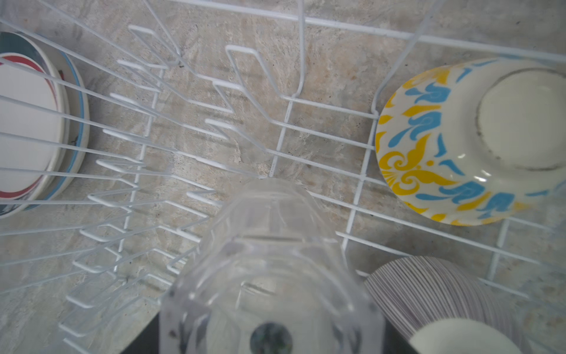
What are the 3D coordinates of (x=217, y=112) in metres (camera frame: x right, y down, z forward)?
(-0.058, -0.070, 0.229)

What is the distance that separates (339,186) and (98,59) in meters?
0.34

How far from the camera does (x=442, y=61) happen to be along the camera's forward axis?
18.6 cm

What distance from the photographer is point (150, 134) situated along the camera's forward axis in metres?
0.24

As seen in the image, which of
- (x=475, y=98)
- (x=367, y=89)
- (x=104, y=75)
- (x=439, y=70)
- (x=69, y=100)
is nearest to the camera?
(x=475, y=98)

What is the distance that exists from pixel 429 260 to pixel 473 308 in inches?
1.37

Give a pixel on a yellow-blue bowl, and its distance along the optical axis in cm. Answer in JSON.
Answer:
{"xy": [459, 141], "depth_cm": 11.8}

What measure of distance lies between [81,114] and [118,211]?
112 mm

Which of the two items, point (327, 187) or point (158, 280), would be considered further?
point (158, 280)

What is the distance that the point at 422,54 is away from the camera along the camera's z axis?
0.19 m

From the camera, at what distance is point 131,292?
246 millimetres

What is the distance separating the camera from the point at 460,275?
0.464ft

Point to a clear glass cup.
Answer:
(269, 245)

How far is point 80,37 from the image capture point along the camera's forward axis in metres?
0.27

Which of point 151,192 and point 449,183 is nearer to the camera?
point 449,183

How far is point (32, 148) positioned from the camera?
24.1 centimetres

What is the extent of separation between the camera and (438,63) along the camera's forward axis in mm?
187

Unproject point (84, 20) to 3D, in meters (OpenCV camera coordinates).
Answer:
(-0.249, -0.200, 0.270)

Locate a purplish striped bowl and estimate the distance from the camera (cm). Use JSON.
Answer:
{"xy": [429, 294], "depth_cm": 13.2}

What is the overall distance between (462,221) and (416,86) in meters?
0.10
